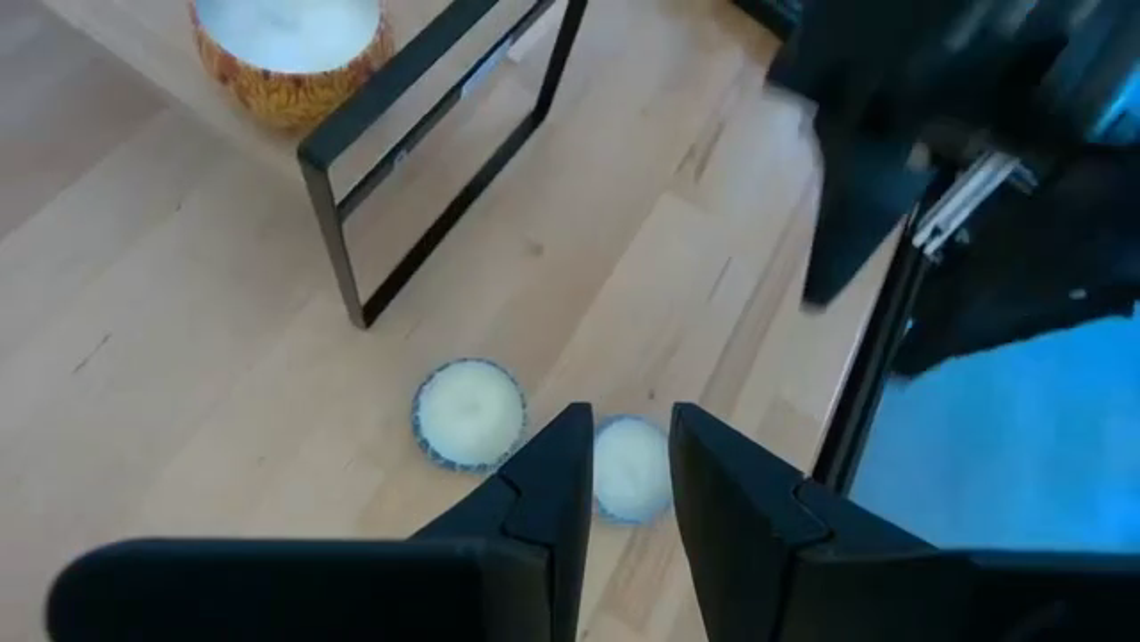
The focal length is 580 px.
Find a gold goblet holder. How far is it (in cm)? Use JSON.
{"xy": [287, 45], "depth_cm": 18.4}
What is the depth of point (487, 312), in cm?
36.3
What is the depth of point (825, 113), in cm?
23.1
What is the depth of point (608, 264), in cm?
39.6
